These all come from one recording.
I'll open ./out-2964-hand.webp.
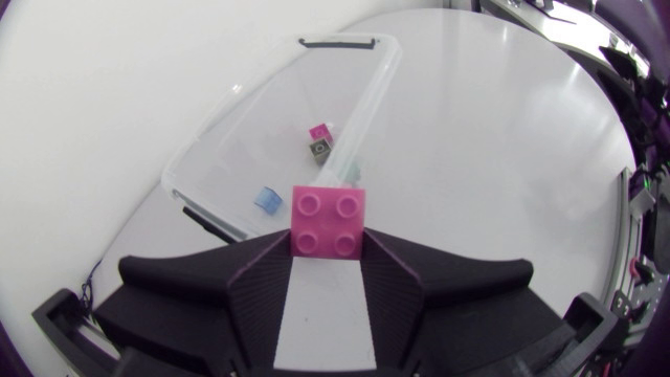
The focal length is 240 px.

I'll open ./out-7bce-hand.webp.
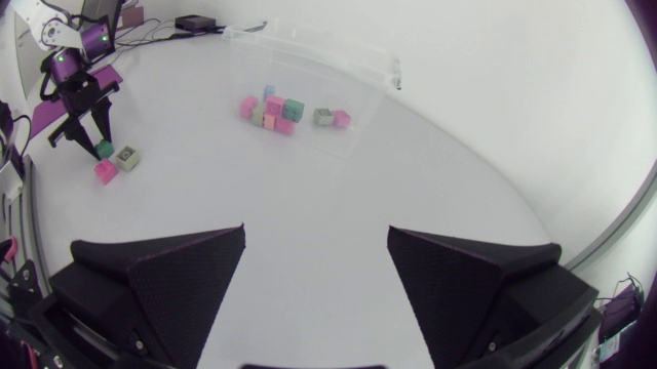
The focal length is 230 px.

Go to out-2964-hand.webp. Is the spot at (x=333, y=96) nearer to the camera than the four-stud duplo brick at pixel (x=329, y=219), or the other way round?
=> the four-stud duplo brick at pixel (x=329, y=219)
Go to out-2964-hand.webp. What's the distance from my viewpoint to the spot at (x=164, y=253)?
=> 36.8 cm
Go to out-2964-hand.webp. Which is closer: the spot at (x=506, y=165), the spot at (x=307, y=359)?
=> the spot at (x=307, y=359)
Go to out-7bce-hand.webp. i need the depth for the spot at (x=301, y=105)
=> 36.0 cm
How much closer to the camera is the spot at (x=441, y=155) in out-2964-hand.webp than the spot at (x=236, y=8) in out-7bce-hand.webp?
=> 45.2 cm
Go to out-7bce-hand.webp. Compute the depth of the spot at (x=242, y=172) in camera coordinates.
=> 33.9 cm
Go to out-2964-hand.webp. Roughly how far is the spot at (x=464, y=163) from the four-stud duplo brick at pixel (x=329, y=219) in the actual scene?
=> 31.7 cm
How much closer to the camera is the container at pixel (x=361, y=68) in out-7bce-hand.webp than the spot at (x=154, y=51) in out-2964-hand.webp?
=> 6.3 cm
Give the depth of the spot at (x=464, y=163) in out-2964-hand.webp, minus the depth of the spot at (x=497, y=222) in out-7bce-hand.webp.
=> -7.5 cm
